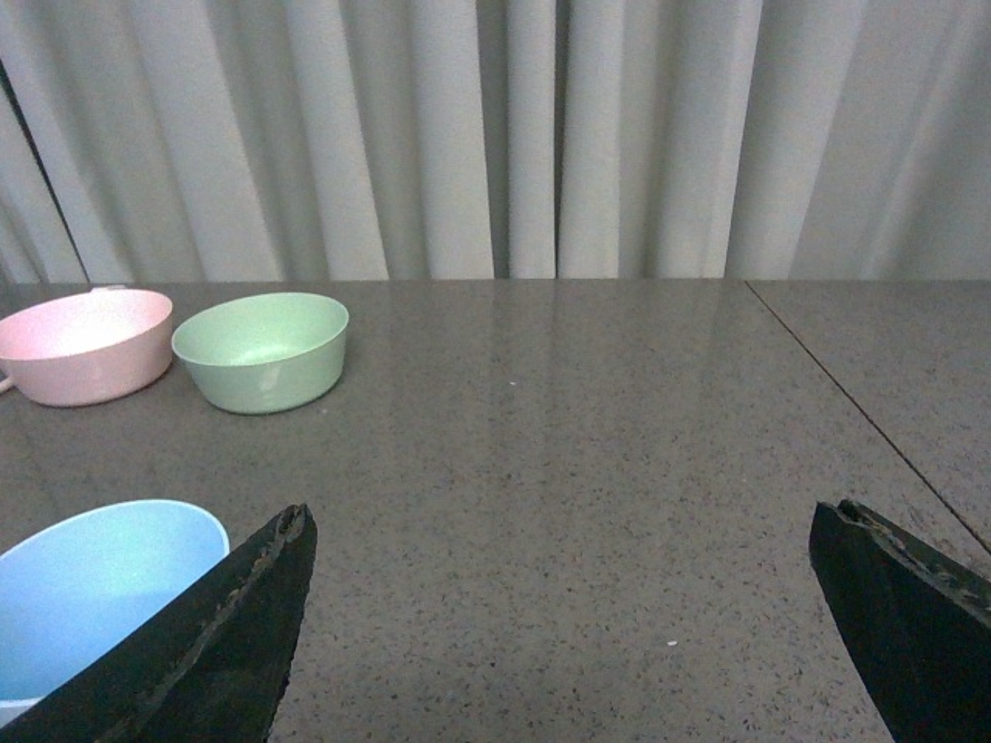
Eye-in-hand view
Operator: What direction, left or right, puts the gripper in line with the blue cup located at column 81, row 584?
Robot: My answer: left.
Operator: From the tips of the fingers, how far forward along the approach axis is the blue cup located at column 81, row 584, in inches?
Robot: The blue cup located at column 81, row 584 is 3.0 inches ahead.
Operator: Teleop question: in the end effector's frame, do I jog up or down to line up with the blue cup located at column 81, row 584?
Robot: You'd move down.
